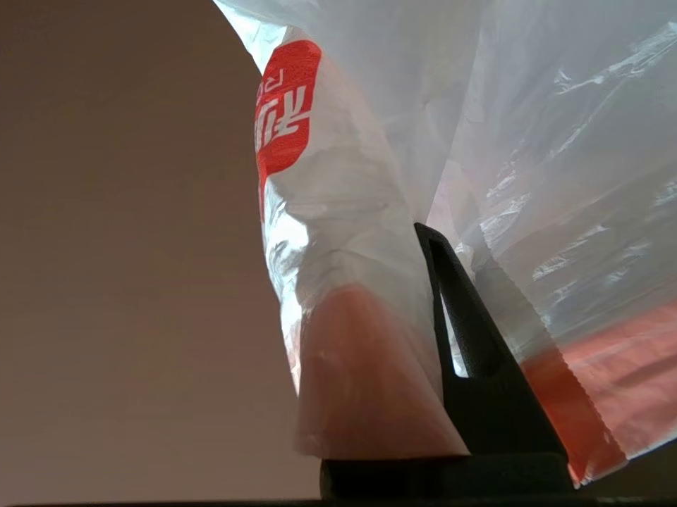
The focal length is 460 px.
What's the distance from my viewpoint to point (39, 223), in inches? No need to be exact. Close to 35 in.
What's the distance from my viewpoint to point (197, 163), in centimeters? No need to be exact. Estimated at 84 cm.
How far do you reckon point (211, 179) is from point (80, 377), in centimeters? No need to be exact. I get 42 cm.
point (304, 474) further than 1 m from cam no
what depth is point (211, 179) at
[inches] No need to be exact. 33 in from the camera.
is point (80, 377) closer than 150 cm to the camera yes
